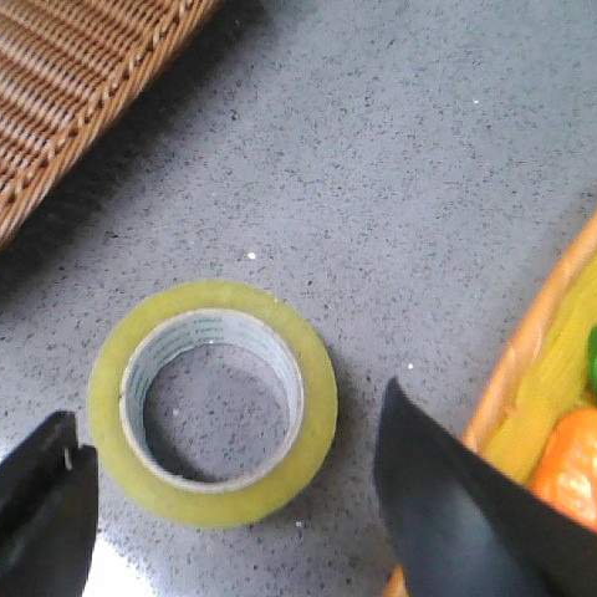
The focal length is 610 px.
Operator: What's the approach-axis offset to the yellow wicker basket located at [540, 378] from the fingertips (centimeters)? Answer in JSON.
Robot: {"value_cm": 14.7}
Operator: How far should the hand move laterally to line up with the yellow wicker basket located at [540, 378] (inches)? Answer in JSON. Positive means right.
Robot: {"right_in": 5.5}
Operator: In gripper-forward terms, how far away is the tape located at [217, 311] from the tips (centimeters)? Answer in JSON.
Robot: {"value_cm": 16.8}
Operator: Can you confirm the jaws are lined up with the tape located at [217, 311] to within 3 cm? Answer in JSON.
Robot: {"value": false}
